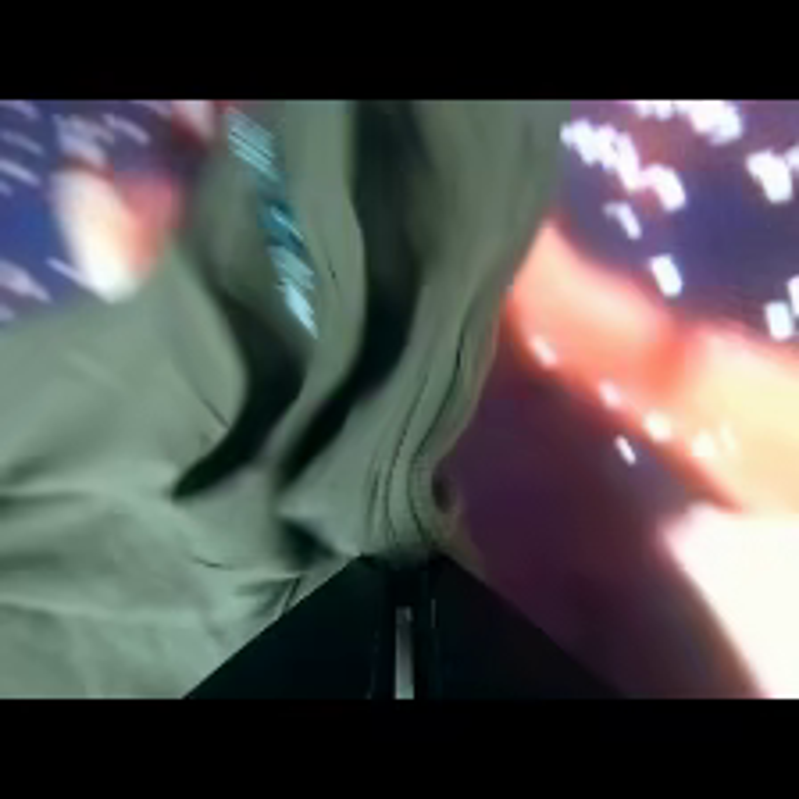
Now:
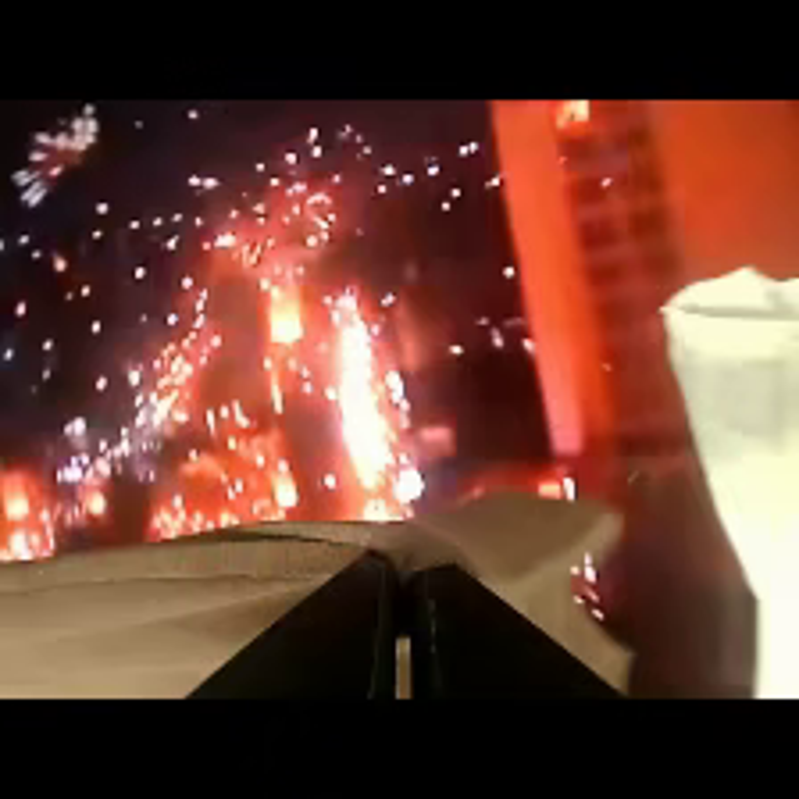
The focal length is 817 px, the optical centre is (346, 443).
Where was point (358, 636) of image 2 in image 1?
on the gripper
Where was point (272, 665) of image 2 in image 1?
on the gripper
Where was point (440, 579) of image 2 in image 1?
on the gripper
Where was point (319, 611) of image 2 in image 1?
on the gripper
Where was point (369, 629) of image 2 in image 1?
on the gripper
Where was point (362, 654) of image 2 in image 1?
on the gripper
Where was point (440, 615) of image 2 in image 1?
on the gripper
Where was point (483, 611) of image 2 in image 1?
on the gripper
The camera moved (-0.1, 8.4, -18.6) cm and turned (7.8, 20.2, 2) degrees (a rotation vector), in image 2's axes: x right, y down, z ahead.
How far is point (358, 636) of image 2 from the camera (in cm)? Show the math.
Same point in image 1: it moves with the camera, so can't triangulate
Depth ≈ 12.6 cm
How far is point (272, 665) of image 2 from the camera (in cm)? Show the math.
Same point in image 1: it moves with the camera, so can't triangulate
Depth ≈ 11.0 cm
